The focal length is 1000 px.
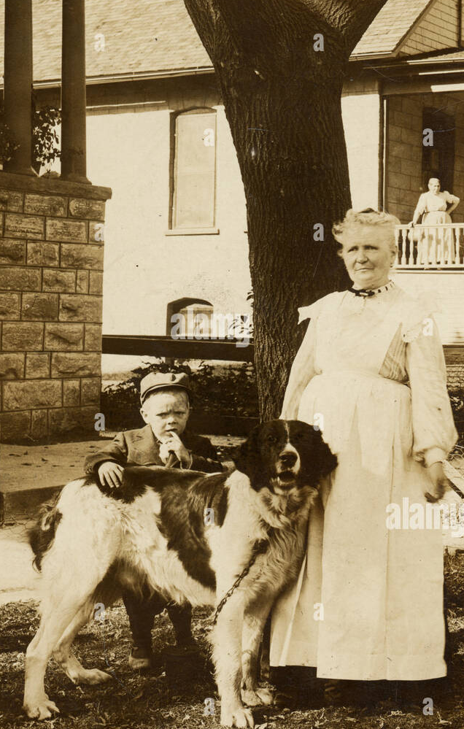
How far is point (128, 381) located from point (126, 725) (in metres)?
1.85

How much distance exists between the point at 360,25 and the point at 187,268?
1.74 metres

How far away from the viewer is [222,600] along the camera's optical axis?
13.1 feet

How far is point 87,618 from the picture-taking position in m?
4.17

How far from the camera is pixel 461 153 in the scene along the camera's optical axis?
29.0ft

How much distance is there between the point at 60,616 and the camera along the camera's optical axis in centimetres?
416

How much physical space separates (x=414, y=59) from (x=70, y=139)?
11.1 feet

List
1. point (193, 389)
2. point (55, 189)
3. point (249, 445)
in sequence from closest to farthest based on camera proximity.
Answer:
point (249, 445) < point (193, 389) < point (55, 189)

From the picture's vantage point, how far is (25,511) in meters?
5.00

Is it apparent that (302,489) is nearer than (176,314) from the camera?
Yes

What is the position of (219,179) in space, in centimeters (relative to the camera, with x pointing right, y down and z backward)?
(-8, -119, -645)

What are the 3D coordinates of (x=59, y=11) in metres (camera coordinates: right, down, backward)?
(-1.08, -2.22, -6.29)

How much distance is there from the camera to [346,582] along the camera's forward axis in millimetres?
4013

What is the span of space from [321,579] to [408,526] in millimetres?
407

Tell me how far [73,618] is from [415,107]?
662 centimetres

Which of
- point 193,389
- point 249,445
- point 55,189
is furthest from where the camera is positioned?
point 55,189

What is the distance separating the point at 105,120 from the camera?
651 cm

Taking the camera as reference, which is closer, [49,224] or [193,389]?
[193,389]

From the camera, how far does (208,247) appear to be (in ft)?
19.7

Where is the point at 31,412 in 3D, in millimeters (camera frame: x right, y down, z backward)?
(-1112, 267, -5560)

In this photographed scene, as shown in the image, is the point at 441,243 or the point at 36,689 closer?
the point at 36,689

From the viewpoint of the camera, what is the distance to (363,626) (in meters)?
4.00

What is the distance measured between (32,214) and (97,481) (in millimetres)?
2411
